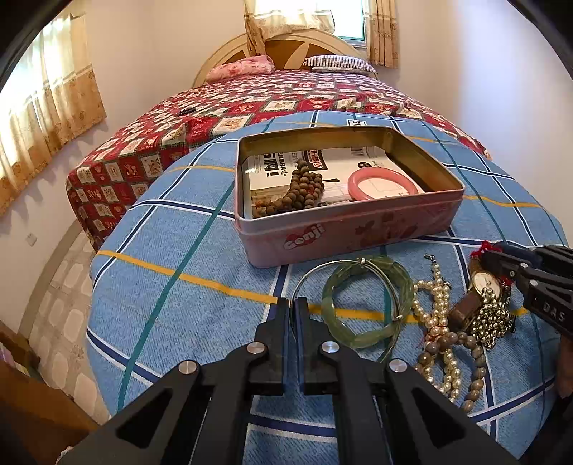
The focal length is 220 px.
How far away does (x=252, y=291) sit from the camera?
15.0 centimetres

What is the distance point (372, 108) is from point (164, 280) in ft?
1.830

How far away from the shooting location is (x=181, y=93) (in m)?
1.296

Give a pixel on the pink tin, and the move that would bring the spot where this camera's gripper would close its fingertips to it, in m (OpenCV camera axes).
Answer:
[340, 229], offset (0.036, -0.046, 0.019)

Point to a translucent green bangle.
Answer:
(365,300)

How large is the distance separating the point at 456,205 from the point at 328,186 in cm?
13.4

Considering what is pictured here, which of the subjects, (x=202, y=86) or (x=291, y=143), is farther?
(x=202, y=86)

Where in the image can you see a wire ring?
(363, 260)

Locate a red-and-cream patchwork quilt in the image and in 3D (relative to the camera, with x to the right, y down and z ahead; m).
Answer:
[150,143], at (-0.385, -0.287, 0.478)

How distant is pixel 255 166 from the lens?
0.822 ft

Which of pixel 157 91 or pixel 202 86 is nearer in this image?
pixel 202 86

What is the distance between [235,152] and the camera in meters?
0.285

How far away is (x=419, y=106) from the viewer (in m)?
0.599

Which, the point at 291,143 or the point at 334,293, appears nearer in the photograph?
the point at 334,293

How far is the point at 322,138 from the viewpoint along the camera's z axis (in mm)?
249

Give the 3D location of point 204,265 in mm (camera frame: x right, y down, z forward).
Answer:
(-65, 15, 162)

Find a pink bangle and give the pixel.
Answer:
(383, 182)

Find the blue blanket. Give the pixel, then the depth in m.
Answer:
[186, 322], 0.127 m

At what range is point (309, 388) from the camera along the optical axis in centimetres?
6.1

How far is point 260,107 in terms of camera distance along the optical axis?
0.489m

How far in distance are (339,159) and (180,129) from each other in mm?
466

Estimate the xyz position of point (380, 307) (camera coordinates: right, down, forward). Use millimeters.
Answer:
(63, 42, 138)

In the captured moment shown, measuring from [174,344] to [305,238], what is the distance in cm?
11.3
